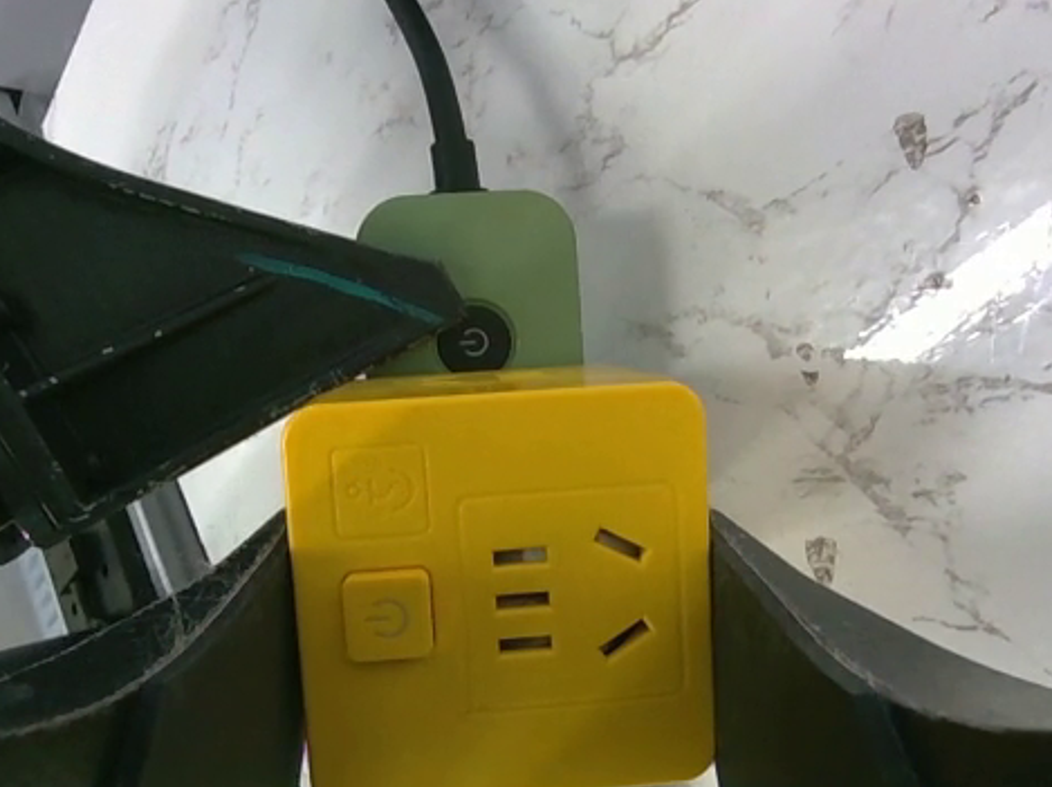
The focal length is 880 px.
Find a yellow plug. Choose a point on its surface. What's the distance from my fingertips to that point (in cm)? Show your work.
Where the fingertips would meet: pixel (511, 528), depth ≈ 14.9 cm
Yellow plug: pixel (499, 528), depth ≈ 12.0 cm
Ahead = object depth − fingertip depth = 12.0 − 14.9 = -2.9 cm
Right of the fingertips ≈ -0.1 cm
Down from the fingertips ≈ -0.4 cm
Total distance = √(ahead² + right² + down²) = √((-2.9)² + (-0.1)² + (-0.4)²) = 2.9 cm
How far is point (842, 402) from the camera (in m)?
0.177
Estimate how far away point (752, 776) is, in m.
0.107
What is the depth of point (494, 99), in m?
0.231
